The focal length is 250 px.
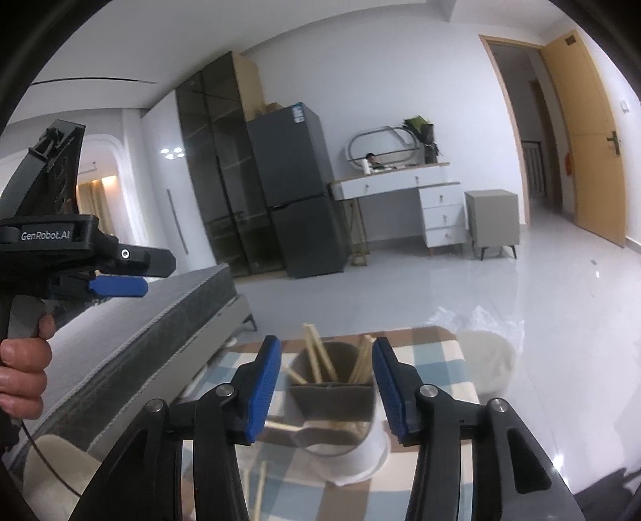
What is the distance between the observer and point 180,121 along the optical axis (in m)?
1.786

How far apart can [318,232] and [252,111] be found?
1.289m

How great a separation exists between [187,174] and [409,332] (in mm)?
2442

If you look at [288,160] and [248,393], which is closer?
[248,393]

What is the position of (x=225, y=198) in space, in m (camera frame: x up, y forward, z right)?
(0.724, 2.021, -0.911)

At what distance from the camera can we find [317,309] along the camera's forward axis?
1508 mm

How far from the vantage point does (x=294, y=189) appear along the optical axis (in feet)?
5.764

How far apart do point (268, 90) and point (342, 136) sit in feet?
3.070

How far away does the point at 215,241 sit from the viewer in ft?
7.341

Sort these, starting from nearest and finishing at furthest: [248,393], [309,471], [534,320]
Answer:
1. [248,393]
2. [309,471]
3. [534,320]

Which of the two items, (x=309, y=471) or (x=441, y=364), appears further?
(x=441, y=364)

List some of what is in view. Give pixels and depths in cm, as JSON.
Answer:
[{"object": "cup", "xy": [341, 405], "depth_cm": 26.1}]

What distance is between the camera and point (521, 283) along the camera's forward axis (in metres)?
1.121

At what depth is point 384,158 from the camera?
193.5 centimetres

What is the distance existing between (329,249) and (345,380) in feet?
5.484

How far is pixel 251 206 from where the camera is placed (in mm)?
1998

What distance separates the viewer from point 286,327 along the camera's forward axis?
1.384 metres

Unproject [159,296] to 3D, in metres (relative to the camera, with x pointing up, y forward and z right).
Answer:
(-0.094, 1.064, -0.860)
